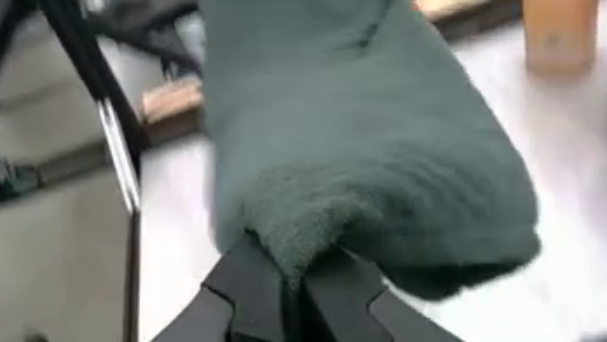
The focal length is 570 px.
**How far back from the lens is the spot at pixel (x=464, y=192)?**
Somewhere near 12.0 centimetres.

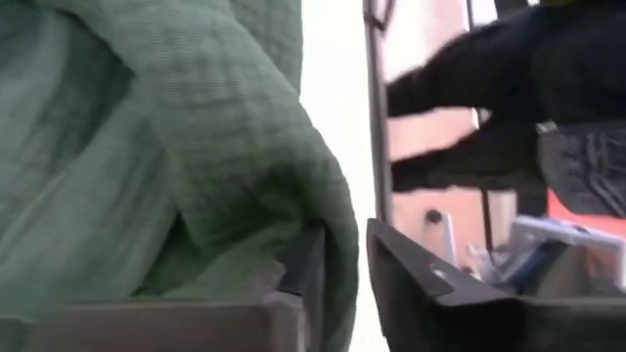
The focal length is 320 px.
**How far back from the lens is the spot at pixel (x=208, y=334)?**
Somewhere near 3.6 centimetres.

